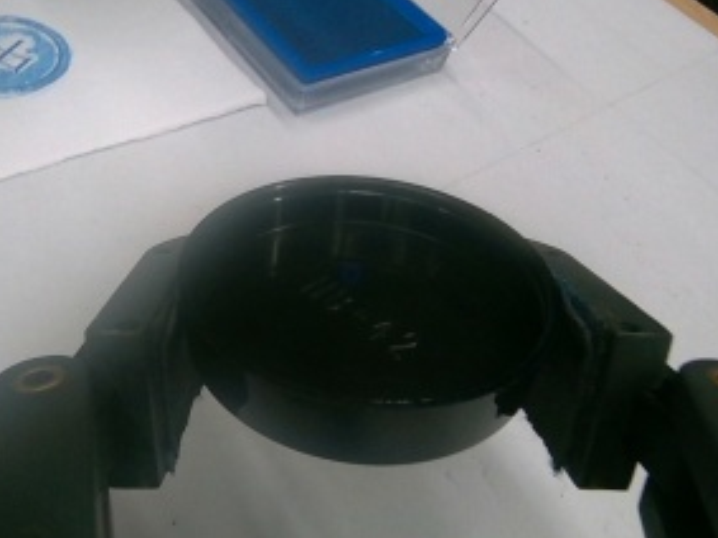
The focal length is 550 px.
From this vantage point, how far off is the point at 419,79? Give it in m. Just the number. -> 0.250
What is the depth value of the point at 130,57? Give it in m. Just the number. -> 0.202
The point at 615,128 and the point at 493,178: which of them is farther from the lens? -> point at 615,128
